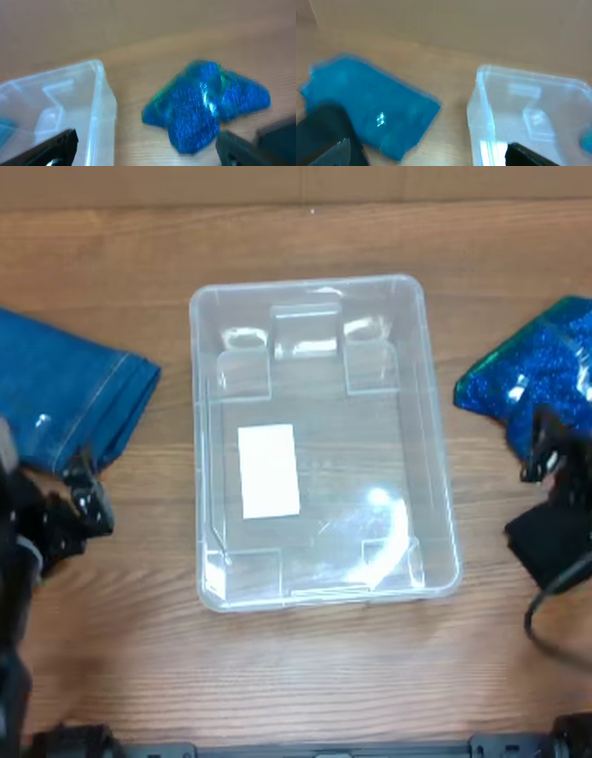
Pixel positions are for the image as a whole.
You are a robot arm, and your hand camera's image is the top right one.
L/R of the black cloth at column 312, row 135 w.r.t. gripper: left
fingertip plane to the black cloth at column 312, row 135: 0.169 m
